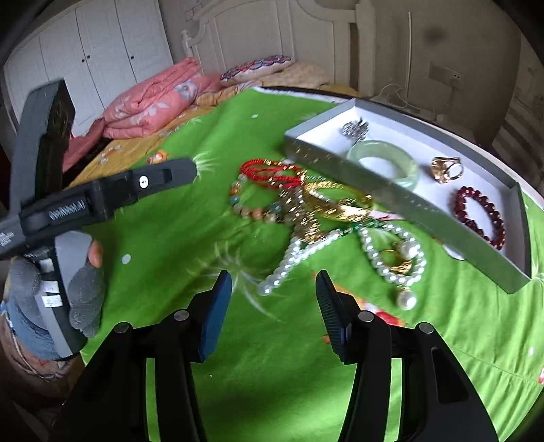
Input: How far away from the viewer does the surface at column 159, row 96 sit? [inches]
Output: about 30.5 inches
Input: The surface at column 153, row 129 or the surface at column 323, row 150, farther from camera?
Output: the surface at column 153, row 129
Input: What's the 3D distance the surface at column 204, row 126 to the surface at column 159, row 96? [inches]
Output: about 30.7 inches
